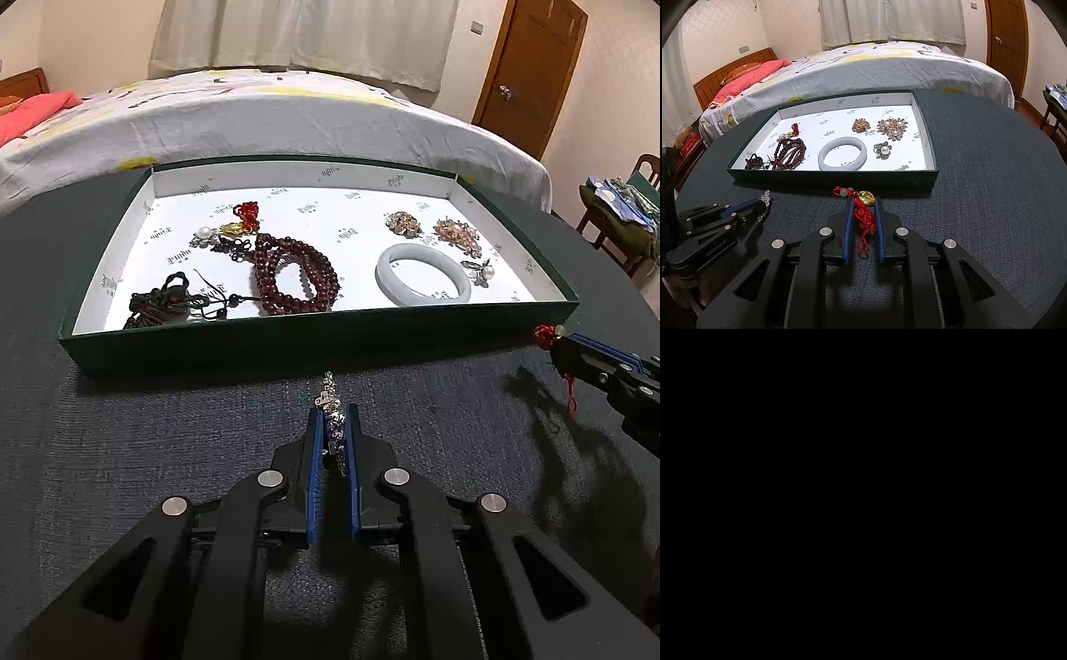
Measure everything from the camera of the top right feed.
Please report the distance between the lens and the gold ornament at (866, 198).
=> Approx. 124 mm.
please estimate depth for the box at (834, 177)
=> Approx. 158 mm.
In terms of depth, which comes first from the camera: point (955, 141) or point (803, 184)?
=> Point (803, 184).
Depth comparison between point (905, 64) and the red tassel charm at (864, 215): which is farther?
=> Point (905, 64).
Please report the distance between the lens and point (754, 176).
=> Approx. 188 mm.
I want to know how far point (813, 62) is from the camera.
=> Approx. 757 mm.
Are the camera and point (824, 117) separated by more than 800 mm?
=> No.
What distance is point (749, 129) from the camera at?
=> Approx. 404 mm.
